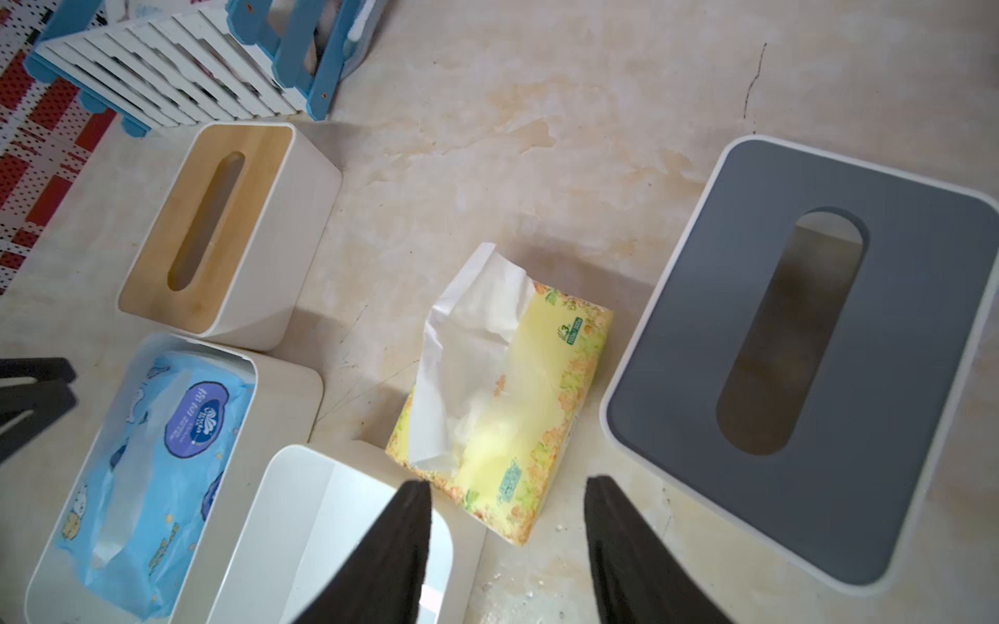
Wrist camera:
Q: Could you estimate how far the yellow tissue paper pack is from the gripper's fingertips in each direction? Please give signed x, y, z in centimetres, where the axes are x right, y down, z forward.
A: (0.0, -0.9, 9.4)
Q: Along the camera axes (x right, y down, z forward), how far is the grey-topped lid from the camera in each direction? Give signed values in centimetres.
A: (10.1, -1.7, 17.7)
